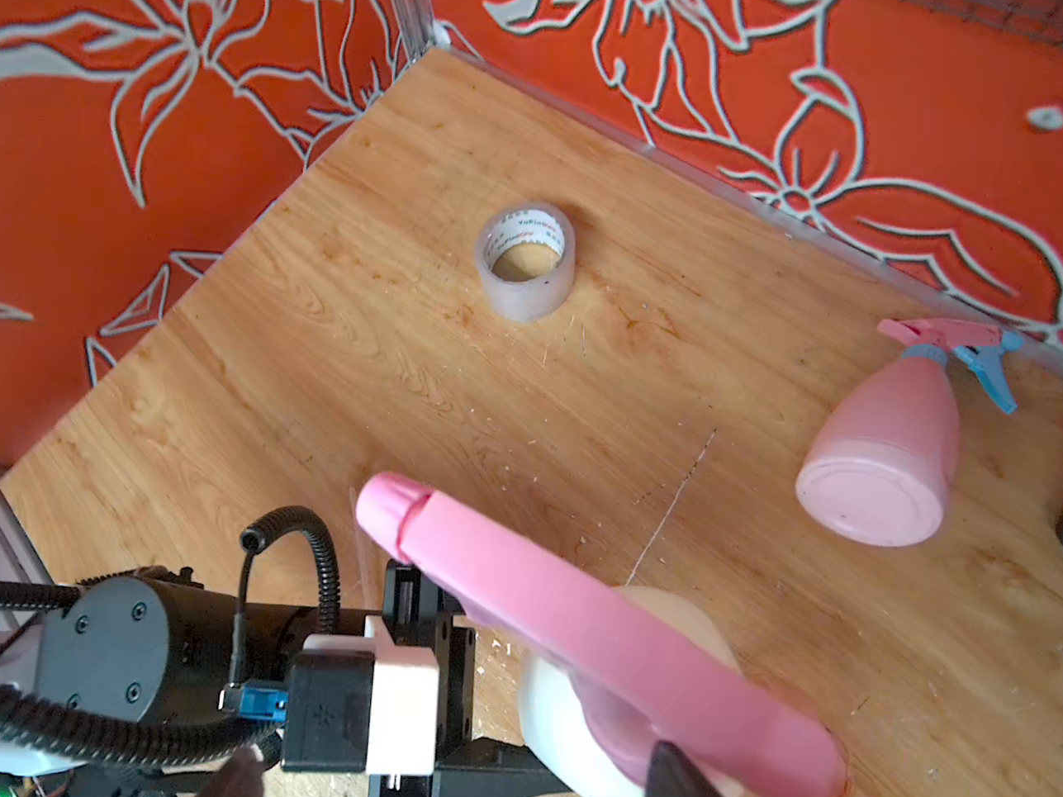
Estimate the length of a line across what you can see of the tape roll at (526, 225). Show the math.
True size ≈ 10.6 cm
Edge pixels: (514, 207), (543, 316)
Size in the image = √((543 − 514)² + (316 − 207)²) = 113 px
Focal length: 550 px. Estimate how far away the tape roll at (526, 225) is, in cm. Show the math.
Depth = focal length × true size ÷ size in the image = 550 × 10.6 ÷ 113 = 51.6 cm
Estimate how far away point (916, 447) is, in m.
0.35
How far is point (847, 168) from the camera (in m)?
0.47
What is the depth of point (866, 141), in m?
0.44
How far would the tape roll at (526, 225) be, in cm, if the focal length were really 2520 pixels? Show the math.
Depth = focal length × true size ÷ size in the image = 2520 × 10.6 ÷ 113 = 236.4 cm
